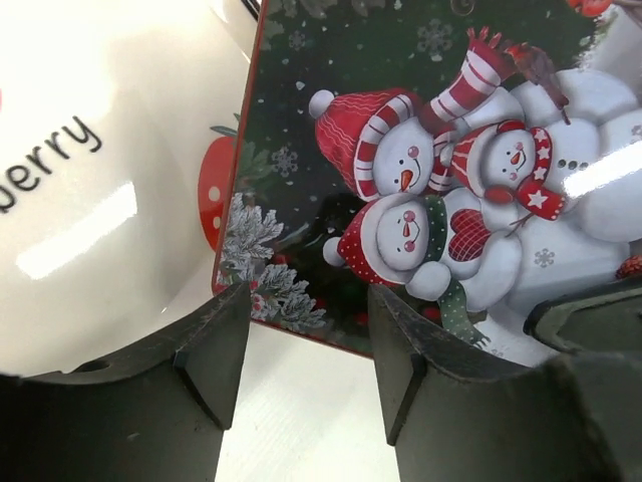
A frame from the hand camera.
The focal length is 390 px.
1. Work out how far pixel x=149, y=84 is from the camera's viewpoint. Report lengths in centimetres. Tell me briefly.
Around 19.1 cm.
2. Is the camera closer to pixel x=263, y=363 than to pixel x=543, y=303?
No.
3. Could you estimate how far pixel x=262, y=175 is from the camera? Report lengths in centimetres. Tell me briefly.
About 14.0 cm.
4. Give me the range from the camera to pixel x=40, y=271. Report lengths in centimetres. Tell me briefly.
Roughly 15.6 cm.
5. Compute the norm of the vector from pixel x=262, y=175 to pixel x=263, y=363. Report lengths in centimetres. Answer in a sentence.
That's roughly 13.0 cm.
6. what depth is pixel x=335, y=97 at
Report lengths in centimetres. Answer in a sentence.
It's about 13.4 cm away.
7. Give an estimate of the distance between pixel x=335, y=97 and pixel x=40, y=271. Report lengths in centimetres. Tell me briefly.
About 13.4 cm.
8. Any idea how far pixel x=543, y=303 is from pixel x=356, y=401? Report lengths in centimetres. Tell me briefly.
Roughly 17.5 cm in a straight line.
